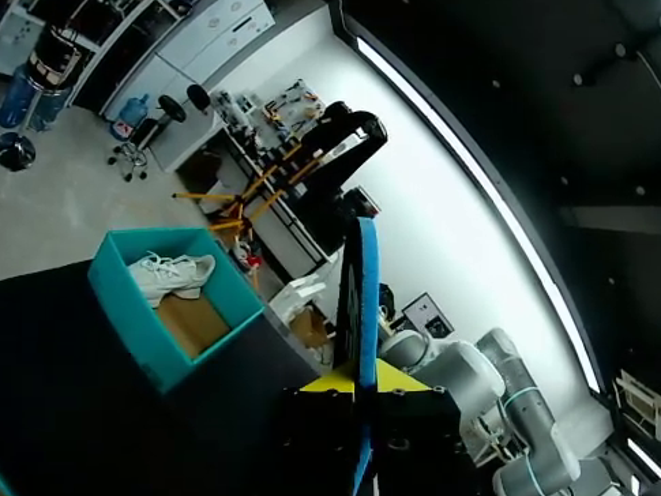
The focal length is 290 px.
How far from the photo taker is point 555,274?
2.512 m

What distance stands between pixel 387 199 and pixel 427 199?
1.474 ft

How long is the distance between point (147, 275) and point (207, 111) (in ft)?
8.365

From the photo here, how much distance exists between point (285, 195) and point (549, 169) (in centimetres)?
290.3

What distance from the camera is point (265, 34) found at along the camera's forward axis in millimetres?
2491

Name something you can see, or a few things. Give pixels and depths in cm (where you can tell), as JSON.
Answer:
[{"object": "teal box", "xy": [138, 327], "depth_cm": 43.0}, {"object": "insole", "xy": [365, 284]}]

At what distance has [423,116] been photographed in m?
3.012

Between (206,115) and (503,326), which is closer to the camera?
(206,115)

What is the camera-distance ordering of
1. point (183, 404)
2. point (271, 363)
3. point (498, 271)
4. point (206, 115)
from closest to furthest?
point (183, 404), point (271, 363), point (206, 115), point (498, 271)

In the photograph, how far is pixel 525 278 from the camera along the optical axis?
297.0 cm

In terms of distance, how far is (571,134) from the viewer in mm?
1783

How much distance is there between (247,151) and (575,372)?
5.497 meters

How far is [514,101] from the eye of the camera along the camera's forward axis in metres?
2.244

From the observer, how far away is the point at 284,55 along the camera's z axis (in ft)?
9.678

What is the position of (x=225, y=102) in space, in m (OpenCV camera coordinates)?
(-1.233, -1.621, 2.819)

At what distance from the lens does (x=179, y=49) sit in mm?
1891

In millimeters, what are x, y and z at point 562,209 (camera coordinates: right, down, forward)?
(2387, -422, 2267)

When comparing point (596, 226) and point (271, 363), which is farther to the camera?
point (596, 226)
